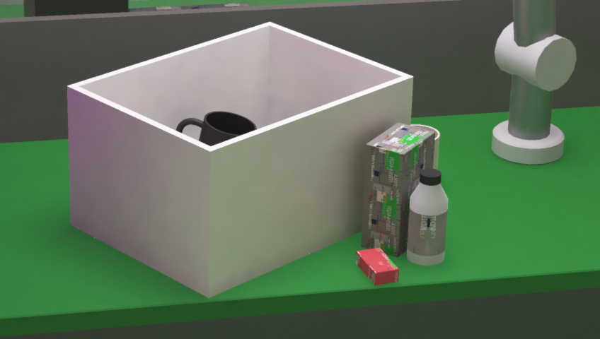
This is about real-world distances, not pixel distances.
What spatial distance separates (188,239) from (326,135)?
0.814 ft

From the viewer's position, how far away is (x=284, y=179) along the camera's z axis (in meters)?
2.60

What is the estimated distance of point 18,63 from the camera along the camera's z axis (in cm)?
310.6

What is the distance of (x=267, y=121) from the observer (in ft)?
9.75

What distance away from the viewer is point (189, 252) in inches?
100.91

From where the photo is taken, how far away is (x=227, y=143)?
98.25 inches

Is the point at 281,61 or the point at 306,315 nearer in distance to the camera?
the point at 281,61

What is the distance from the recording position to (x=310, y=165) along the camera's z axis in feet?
8.62

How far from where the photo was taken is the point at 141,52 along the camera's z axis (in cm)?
314.5

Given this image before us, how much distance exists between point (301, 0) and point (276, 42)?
10.952 feet

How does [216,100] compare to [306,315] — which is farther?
[306,315]

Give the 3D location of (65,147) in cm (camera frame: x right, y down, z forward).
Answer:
(-37.5, -3.4, 299.9)

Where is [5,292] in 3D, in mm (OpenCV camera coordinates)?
(-402, 168, 2559)

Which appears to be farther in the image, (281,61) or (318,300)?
(281,61)

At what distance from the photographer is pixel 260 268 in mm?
2620

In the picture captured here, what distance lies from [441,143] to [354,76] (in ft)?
1.02

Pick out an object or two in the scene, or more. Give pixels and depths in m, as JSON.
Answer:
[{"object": "bottle", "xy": [427, 220], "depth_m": 2.637}]

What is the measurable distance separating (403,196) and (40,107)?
0.78 metres
